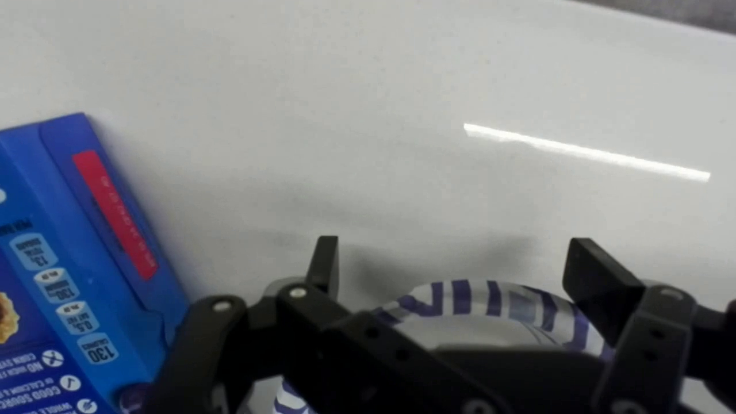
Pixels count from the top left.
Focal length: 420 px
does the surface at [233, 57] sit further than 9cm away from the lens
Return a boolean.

true

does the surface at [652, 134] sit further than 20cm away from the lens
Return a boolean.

false

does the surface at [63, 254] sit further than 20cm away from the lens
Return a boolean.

false

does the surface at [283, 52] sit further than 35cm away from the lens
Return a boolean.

false

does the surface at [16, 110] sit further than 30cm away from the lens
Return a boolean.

false

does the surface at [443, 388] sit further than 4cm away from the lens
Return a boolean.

true

